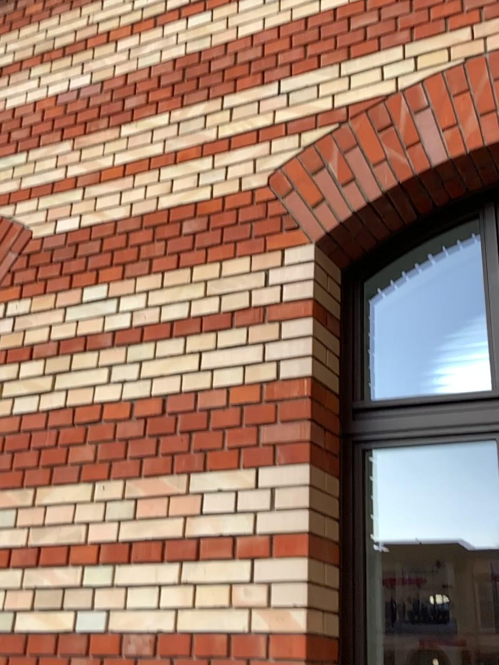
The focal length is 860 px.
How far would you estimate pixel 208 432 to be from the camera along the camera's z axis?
9.64 feet

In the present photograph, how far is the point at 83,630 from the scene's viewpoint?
9.54 feet

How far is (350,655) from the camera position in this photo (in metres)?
2.84

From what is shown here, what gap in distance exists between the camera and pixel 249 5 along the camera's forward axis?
11.8 feet

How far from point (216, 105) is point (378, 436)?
1.51 m

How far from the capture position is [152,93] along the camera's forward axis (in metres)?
3.69

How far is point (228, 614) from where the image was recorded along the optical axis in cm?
269

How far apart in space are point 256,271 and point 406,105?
0.81 m

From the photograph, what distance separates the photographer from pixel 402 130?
9.83 ft

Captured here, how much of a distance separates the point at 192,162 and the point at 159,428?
3.59ft

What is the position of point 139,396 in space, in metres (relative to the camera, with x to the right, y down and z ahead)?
(-0.39, 0.23, 3.13)

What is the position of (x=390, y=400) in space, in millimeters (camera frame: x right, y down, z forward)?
(495, 238, 3016)

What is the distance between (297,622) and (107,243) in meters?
1.68

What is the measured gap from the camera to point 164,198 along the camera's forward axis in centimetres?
343

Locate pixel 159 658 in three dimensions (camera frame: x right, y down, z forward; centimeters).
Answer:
(-27, 100, 274)

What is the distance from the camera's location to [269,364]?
2914 millimetres

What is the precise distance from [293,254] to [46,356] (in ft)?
3.61
